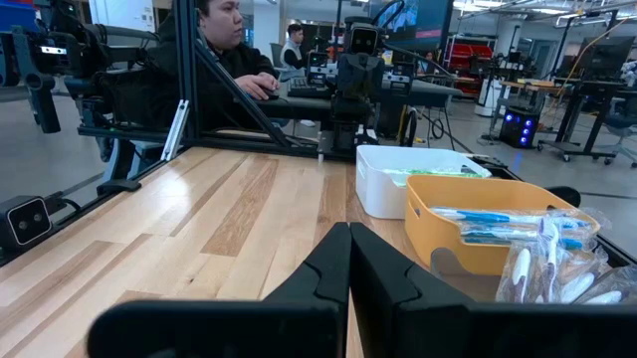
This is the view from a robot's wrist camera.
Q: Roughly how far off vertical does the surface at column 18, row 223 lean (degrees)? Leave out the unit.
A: 5
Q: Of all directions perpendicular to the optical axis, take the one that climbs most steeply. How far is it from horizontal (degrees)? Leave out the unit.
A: 68
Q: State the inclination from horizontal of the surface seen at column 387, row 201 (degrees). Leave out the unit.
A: 85
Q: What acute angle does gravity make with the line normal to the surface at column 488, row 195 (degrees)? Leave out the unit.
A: 79
